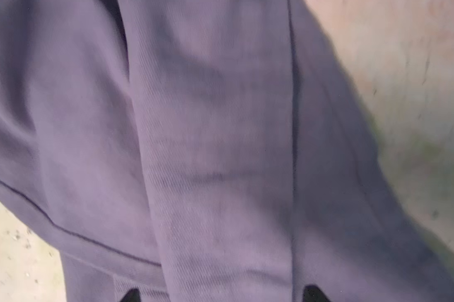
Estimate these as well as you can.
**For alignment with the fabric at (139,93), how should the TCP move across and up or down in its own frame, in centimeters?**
left 4.0 cm and up 4.0 cm

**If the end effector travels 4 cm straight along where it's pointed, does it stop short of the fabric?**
yes

